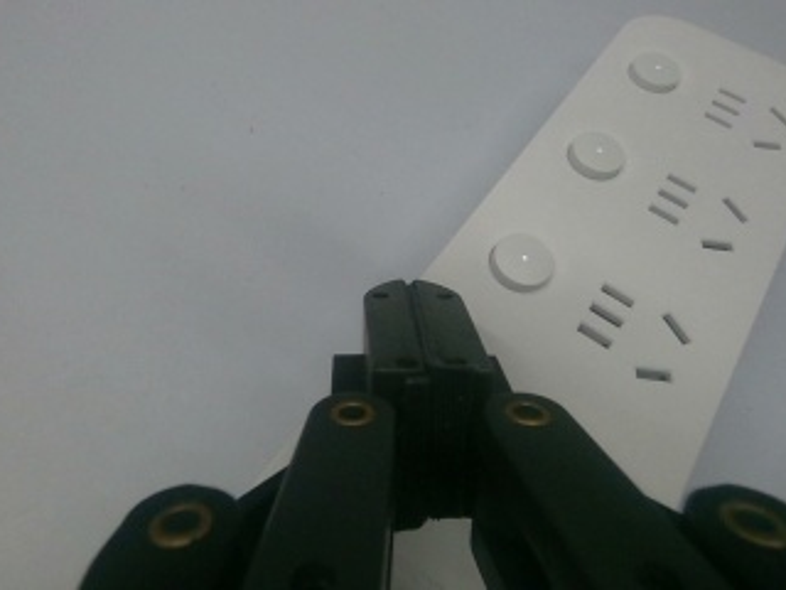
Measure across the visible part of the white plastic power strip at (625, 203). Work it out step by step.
Real size ≈ 6.5 cm
Edge pixels: (539, 135), (758, 309)
Size in the image = √((758 - 539)² + (309 - 135)²) = 280 px
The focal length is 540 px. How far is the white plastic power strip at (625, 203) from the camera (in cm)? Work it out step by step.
Distance = focal length · real size / size in the image = 540 · 6.5 / 280 = 12.5 cm
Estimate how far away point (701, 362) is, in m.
0.11
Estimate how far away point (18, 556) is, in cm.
11.7
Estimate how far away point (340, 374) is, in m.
0.09
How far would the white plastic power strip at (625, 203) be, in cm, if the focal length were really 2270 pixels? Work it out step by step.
Distance = focal length · real size / size in the image = 2270 · 6.5 / 280 = 52.7 cm
